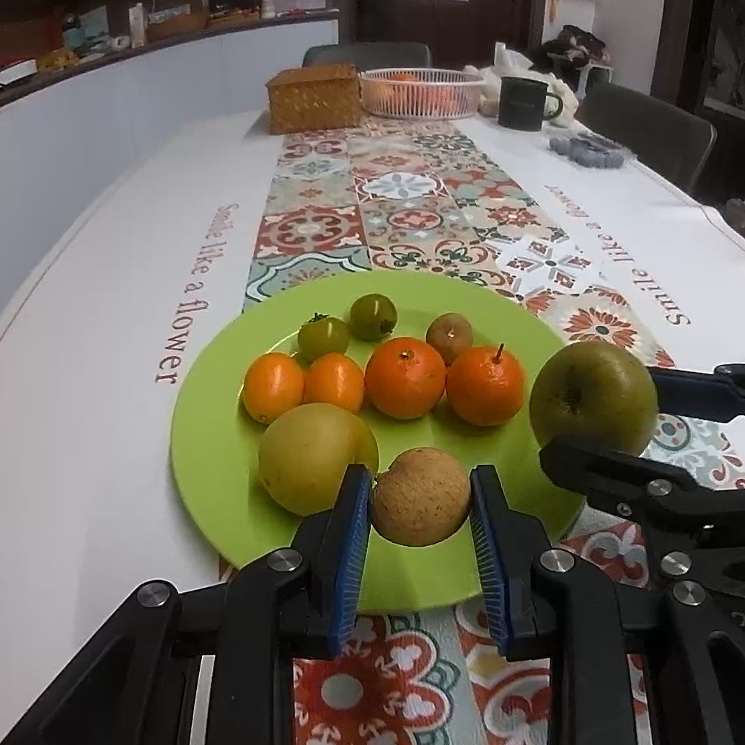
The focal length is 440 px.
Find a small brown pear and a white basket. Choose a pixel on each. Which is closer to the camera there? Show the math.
Small brown pear: at (421, 495), depth ≈ 10.4 cm
White basket: at (421, 91), depth ≈ 67.3 cm
Compare the depths: 10.4 < 67.3
Closer: small brown pear
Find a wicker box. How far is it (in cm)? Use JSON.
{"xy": [312, 97], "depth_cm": 62.7}
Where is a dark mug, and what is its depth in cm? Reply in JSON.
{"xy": [522, 103], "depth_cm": 67.3}
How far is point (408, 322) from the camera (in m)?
0.28
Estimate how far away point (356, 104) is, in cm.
66.1
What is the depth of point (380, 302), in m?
0.26
